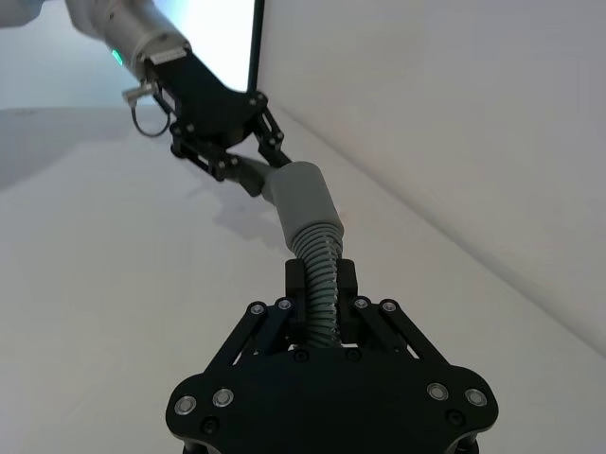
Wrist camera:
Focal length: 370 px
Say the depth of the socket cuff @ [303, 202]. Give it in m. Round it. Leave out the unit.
0.18
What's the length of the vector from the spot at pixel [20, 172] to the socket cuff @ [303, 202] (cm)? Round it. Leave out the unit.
46
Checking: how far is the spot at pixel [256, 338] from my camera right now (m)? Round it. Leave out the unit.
0.14
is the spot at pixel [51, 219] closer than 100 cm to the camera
yes
